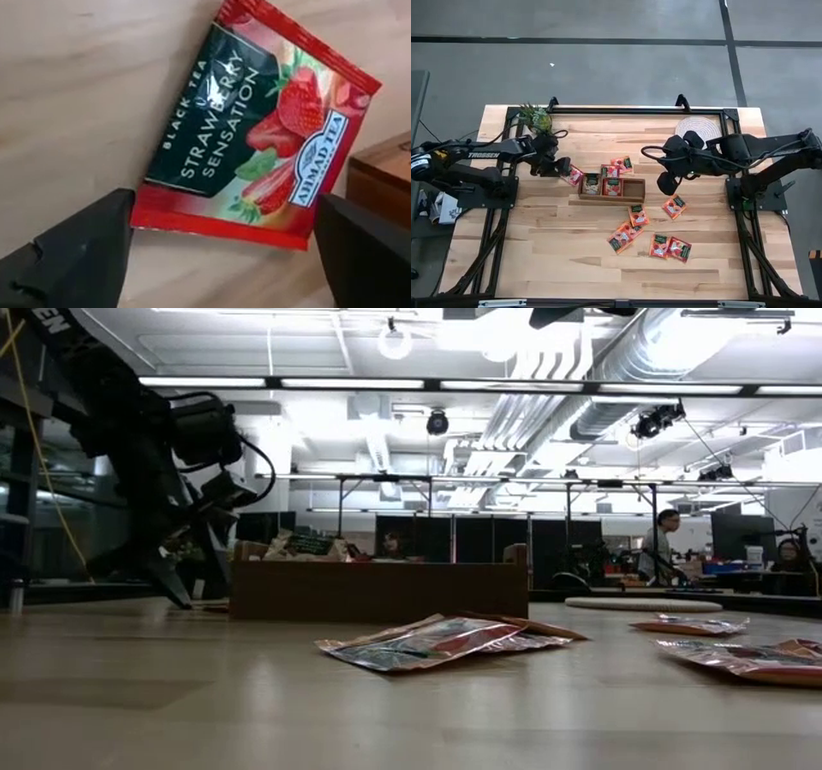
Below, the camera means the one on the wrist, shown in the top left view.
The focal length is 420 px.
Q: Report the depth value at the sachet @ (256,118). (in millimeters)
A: ~95 millimeters
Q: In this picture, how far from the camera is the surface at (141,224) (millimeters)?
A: ~91 millimeters
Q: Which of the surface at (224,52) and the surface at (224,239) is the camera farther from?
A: The surface at (224,239)
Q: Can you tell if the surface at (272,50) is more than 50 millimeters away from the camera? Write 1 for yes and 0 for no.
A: 1
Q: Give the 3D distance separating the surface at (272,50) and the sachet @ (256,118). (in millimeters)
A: ~15 millimeters
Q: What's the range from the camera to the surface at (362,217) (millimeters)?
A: ~91 millimeters
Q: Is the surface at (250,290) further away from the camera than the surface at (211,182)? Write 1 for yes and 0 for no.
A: 1
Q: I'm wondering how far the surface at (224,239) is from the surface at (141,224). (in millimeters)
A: ~24 millimeters
